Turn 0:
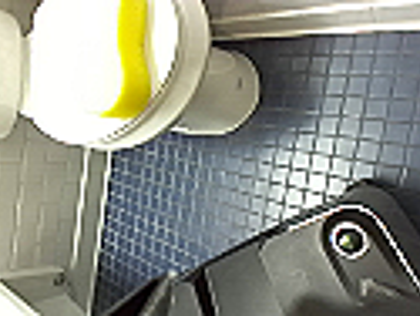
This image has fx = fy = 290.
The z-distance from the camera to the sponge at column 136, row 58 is 48.3 centimeters.
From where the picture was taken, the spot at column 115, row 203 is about 128.0 centimeters away.
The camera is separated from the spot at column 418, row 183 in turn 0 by 64.4 centimeters.
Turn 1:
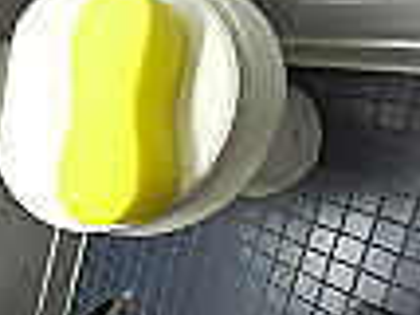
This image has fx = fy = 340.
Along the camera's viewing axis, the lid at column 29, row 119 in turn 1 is 55.0 centimeters out.
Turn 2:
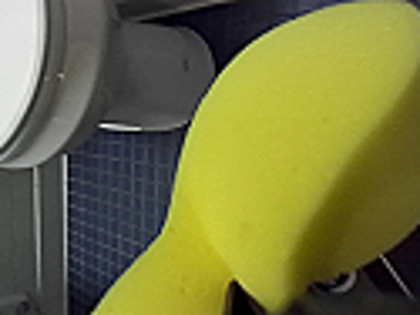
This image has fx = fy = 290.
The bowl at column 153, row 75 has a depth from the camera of 58.9 centimeters.
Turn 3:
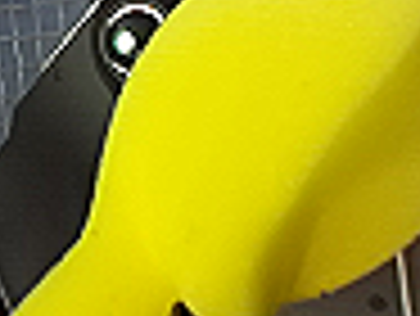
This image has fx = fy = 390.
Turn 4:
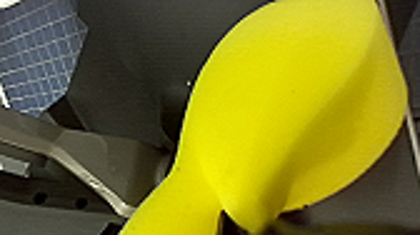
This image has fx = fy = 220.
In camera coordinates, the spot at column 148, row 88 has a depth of 28.1 centimeters.
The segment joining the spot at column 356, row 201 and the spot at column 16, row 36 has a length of 107.1 centimeters.
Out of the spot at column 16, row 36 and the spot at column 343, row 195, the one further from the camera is the spot at column 16, row 36.
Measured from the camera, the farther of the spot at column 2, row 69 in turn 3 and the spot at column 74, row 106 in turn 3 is the spot at column 2, row 69 in turn 3.
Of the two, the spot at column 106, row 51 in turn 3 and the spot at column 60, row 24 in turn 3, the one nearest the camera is the spot at column 106, row 51 in turn 3.
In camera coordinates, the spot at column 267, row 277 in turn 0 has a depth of 61.2 centimeters.
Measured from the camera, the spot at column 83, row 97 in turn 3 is 32.5 centimeters away.
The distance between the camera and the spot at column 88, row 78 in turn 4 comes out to 38.9 centimeters.
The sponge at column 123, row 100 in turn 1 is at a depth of 31.9 centimeters.
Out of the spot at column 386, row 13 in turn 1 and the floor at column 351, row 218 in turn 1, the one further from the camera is the floor at column 351, row 218 in turn 1.
